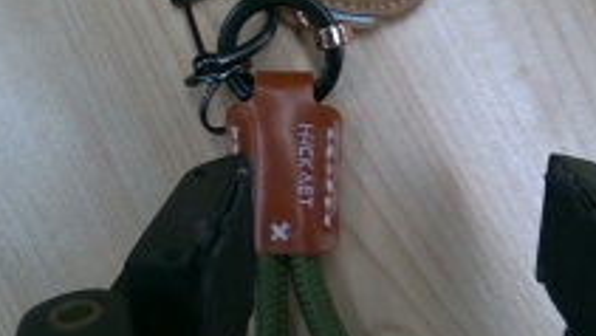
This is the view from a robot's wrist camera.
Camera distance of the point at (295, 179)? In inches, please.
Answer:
5.2 inches
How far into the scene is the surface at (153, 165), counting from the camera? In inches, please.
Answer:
5.8 inches
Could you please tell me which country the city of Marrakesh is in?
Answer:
Morocco
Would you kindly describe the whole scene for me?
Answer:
A reddish-brown leather tag with pale stitching and lettering hangs from a black ring, with green cord coming out of its lower end. It lies on a pale wood-grain surface, with a dark metal clasp and part of a tan item near the top. Black gripper jaws reach in from the left and right sides.
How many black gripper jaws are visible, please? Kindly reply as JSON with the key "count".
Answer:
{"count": 2}
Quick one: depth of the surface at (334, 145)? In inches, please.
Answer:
5.3 inches
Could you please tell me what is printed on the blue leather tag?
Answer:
The leather tag is actually reddish-brown, and it has pale lettering and a small X-shaped mark on it.
